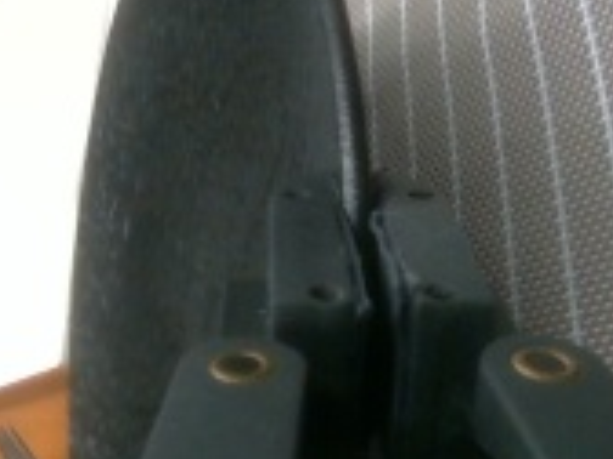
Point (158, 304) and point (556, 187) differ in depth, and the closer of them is point (556, 187).
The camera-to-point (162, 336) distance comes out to 240 mm.
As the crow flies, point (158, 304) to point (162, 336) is 10 mm.
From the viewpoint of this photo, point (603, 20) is 165 mm away.
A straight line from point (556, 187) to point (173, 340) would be 122 mm long.
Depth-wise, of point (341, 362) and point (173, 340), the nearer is point (341, 362).
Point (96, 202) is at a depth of 273 mm.
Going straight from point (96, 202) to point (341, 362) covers 207 mm.
